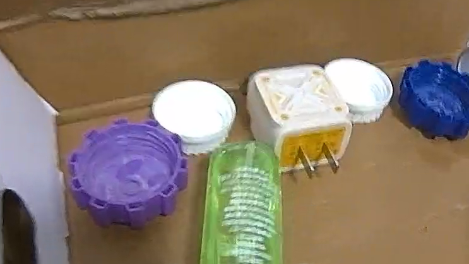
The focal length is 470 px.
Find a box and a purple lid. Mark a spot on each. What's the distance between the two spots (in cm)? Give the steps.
Box: pixel (419, 222), depth ~ 21.9 cm
Purple lid: pixel (128, 170), depth ~ 20.4 cm
Difference in the image plane ~ 14.0 cm
Depth difference = 21.9 - 20.4 = 1.5 cm
Distance = sqrt(difference in the image plane**2 + depth difference**2) = sqrt(14.0**2 + 1.5**2) = 14.1 cm
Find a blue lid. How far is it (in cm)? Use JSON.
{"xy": [440, 99], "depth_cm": 25.3}
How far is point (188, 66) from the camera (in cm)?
24.8
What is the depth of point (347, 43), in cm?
26.9
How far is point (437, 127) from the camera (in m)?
0.249
